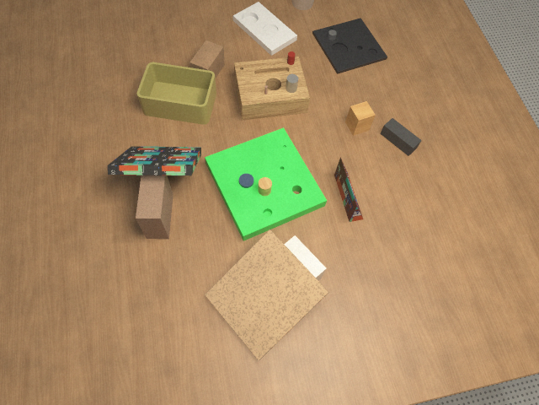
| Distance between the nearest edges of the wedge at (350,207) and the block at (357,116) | 94 millimetres |
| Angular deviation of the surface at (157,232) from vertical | 0° |
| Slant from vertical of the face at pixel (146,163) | 47° |
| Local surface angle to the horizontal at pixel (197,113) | 90° |
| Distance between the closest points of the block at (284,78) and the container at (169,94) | 46 millimetres |
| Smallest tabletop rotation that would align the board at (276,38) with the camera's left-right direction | 50° |
